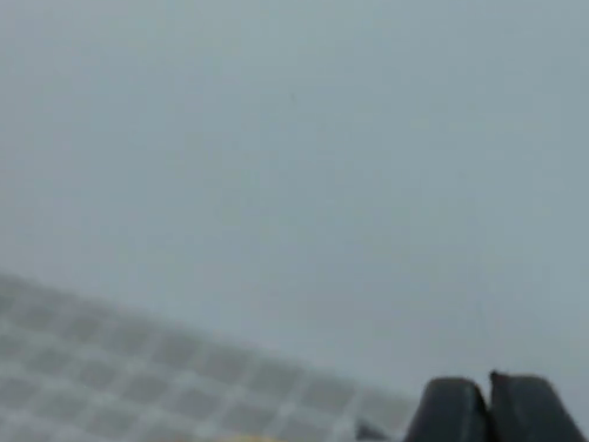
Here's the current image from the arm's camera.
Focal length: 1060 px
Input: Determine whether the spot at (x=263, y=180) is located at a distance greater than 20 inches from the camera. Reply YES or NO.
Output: YES.
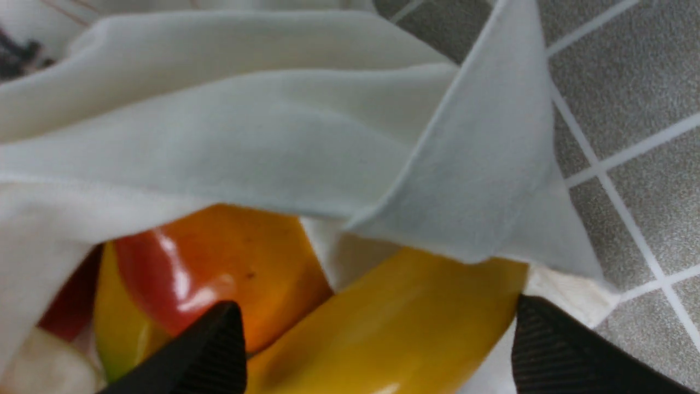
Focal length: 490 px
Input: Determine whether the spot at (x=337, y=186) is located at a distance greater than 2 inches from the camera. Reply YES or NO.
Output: YES.
